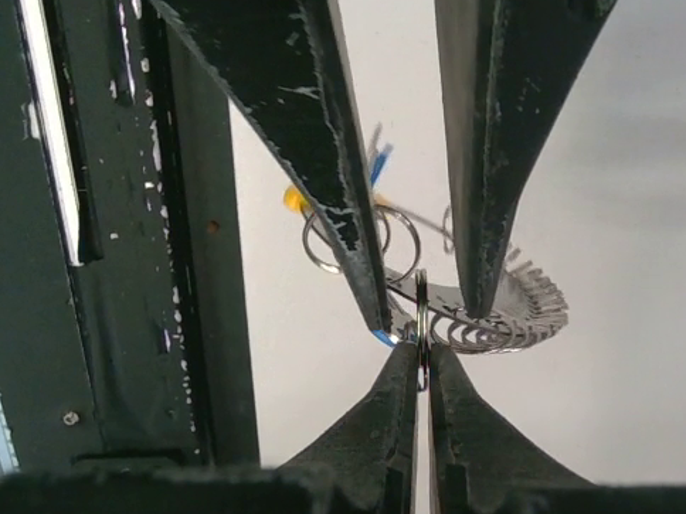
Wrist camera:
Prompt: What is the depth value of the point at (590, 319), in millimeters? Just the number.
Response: 384

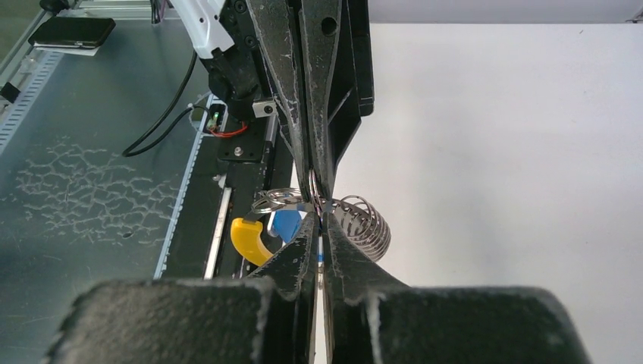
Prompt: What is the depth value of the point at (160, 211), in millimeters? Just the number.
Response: 483

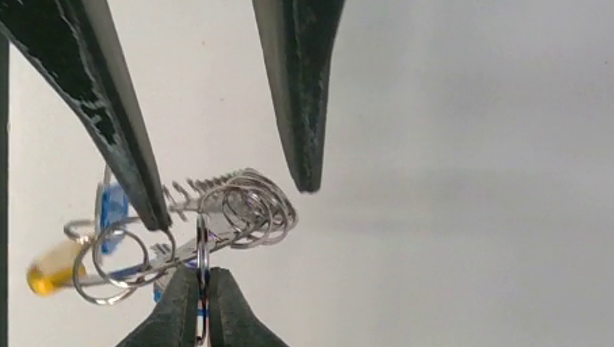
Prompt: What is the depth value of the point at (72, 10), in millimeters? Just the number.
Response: 96

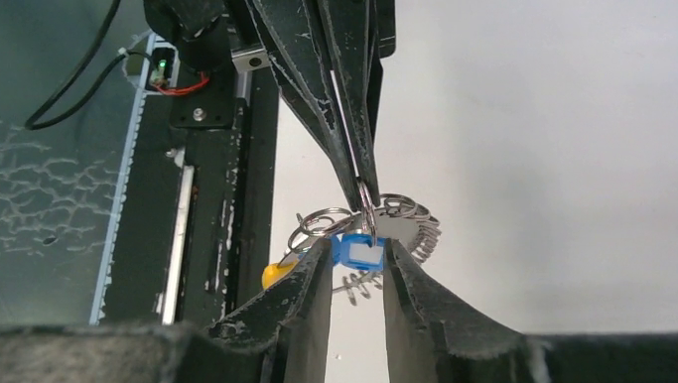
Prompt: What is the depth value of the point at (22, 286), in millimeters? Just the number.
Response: 433

